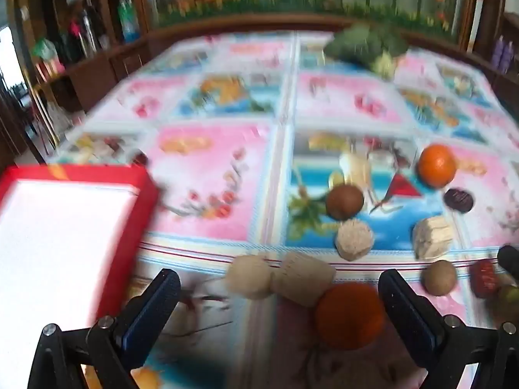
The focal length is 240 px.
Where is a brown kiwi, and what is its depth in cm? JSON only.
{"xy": [344, 201], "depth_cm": 14.2}
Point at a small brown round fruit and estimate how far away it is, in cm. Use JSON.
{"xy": [439, 276], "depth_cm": 10.9}
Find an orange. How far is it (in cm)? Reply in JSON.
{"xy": [350, 317], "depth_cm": 9.5}
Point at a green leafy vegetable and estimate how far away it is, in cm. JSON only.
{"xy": [364, 43], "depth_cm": 30.5}
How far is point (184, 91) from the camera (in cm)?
29.4
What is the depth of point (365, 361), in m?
0.099
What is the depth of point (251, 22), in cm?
92.4
